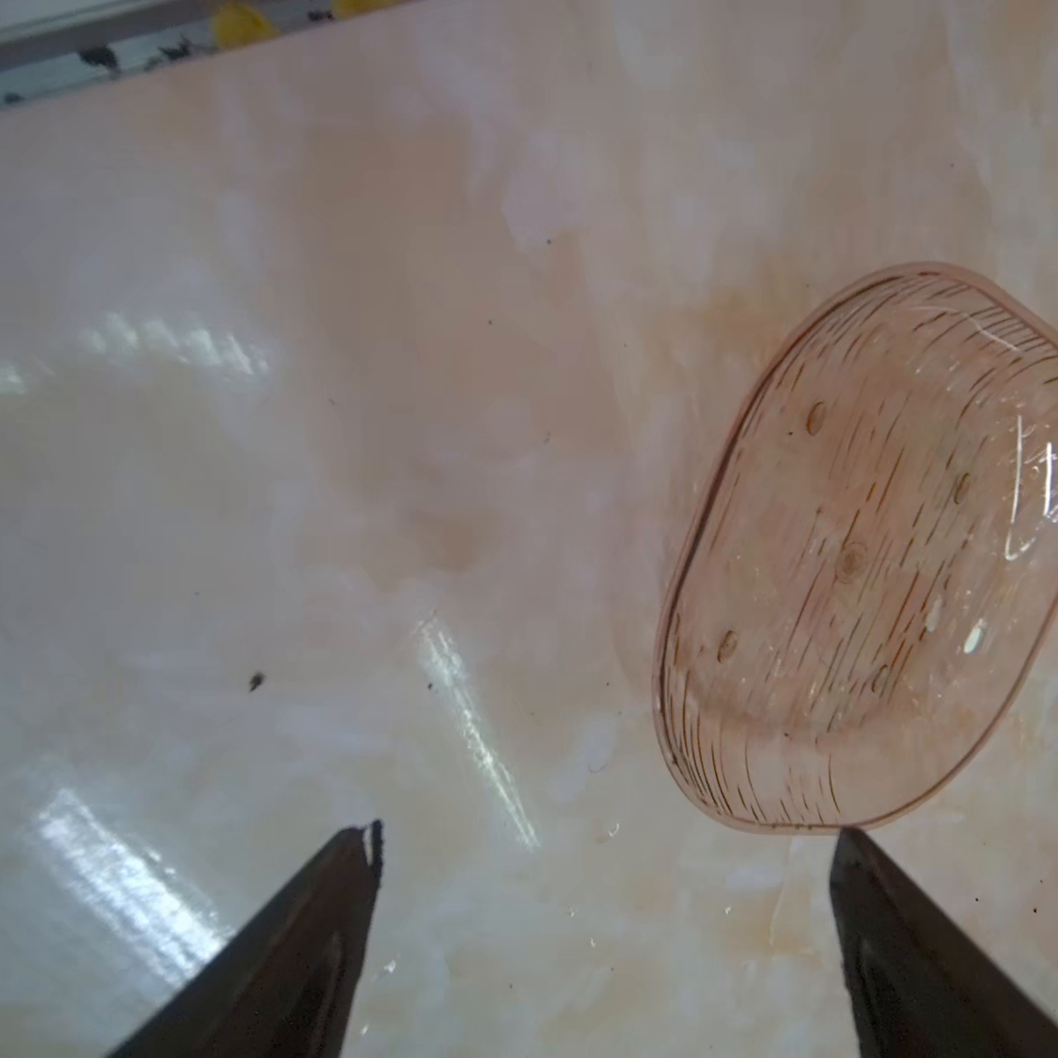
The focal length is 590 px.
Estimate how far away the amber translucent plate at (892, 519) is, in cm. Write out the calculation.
Actual size: about 17.0 cm
Edges: (761, 829), (994, 285)
Size in the image = sqrt((994 - 761)^2 + (829 - 285)^2) = 592 px
Distance from the camera = focal length * actual size / size in the image = 590 * 17.0 / 592 = 16.9 cm
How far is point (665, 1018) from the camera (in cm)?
20.1
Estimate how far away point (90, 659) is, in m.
0.107
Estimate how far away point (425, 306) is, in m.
0.113
